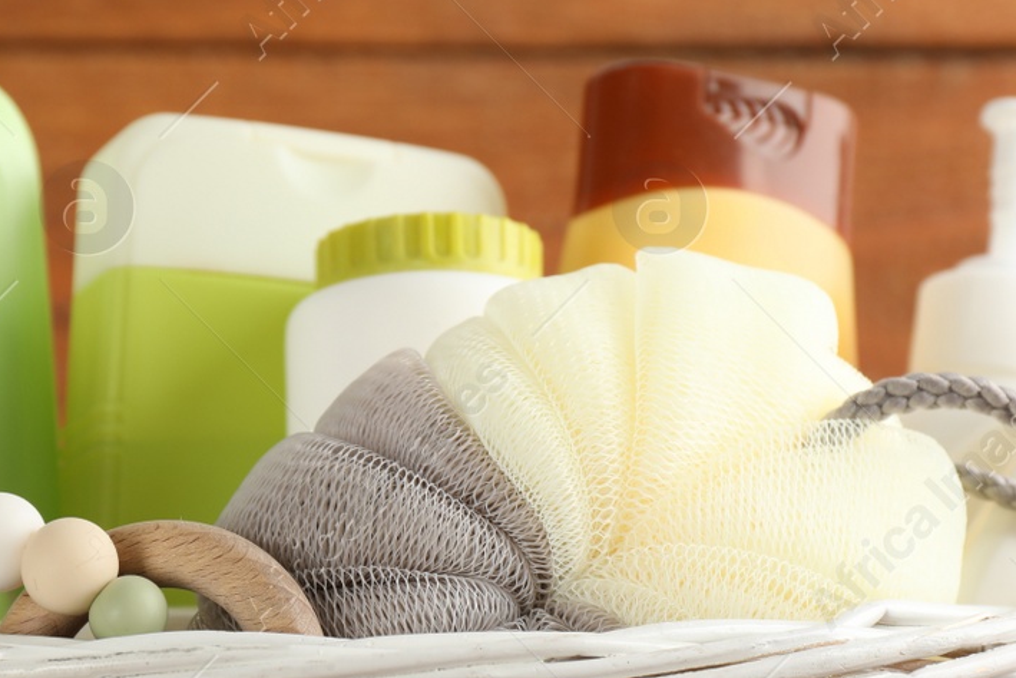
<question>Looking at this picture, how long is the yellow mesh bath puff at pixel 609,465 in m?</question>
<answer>It's 0.101 m long.</answer>
